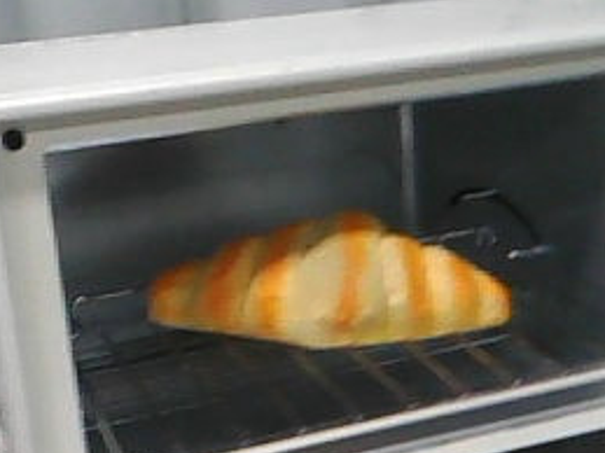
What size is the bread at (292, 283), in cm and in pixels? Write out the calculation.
Actual size ≈ 14.0 cm
Edges: (151, 294), (479, 269)
Size in pixels = √((479 - 151)² + (294 - 269)²) = 329 px
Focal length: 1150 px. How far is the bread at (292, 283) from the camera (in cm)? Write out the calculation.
Depth = focal length × actual size / size in pixels = 1150 × 14.0 / 329 = 48.9 cm
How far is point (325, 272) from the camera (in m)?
0.467
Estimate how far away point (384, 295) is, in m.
0.461
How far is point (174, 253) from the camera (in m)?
0.670
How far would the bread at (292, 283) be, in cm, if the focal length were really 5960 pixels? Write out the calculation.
Depth = focal length × actual size / size in pixels = 5960 × 14.0 / 329 = 253.6 cm
